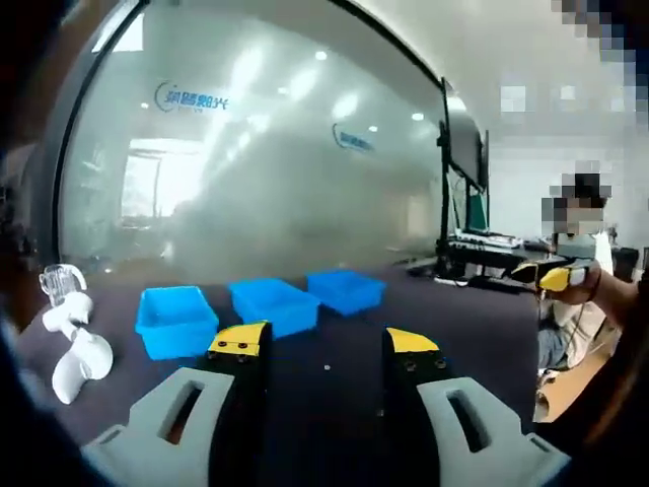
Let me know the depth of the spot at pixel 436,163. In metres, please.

1.314m.

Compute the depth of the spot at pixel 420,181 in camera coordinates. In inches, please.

46.4in.

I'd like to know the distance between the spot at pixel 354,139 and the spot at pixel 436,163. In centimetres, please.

81.7cm.

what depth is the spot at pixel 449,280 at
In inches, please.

24.8in.

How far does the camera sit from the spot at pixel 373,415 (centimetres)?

16.0cm.

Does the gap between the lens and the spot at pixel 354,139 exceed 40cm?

Yes.

